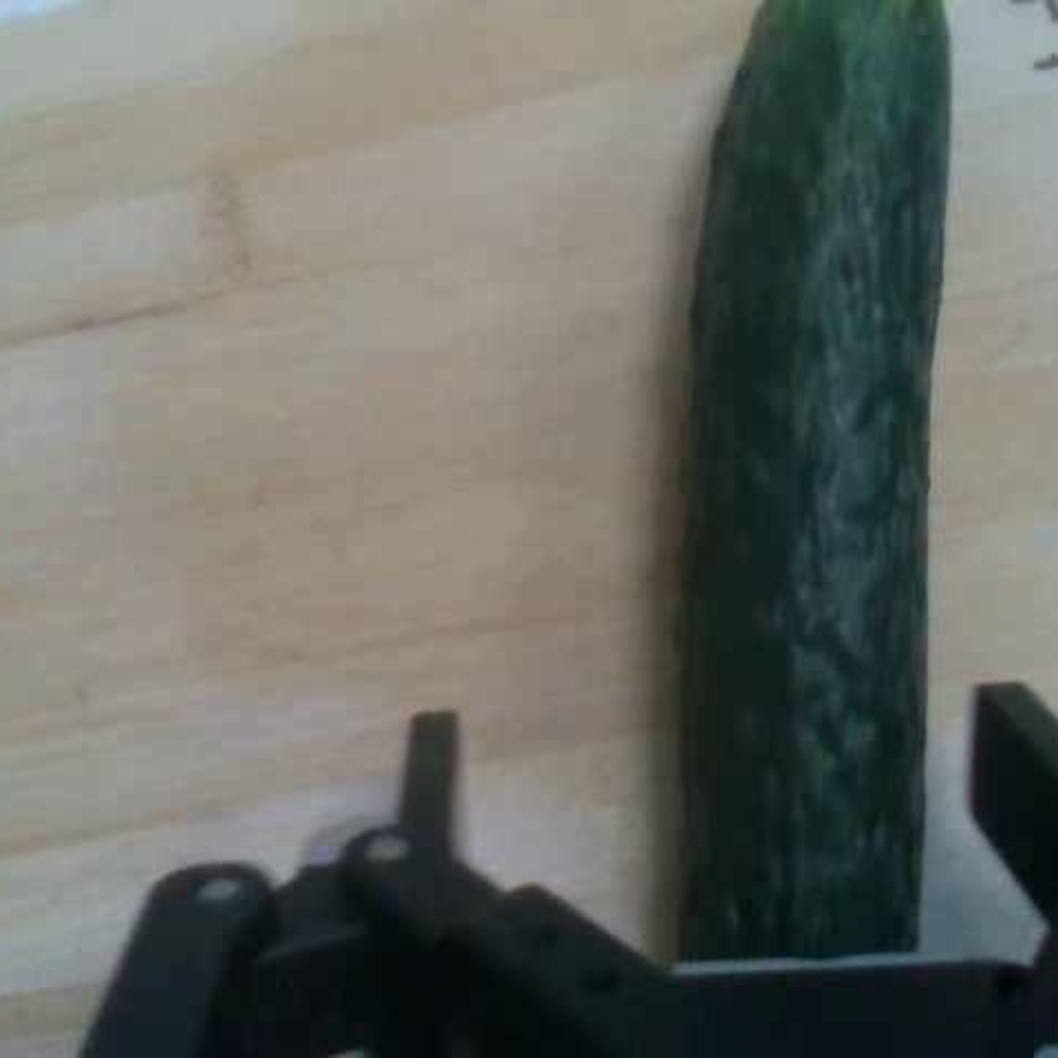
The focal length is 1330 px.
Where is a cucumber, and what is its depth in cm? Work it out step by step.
Position in the image: (805, 479)
Opposite edges: (684, 474), (927, 483)
Apparent span = √((927 − 684)² + (483 − 474)²) = 243 px
Physical span ≈ 3.5 cm
Depth = focal length × physical span / apparent span = 1330 × 3.5 / 243 = 19.2 cm
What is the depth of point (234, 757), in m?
0.235
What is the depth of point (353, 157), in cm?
25.4
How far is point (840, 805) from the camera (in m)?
0.183
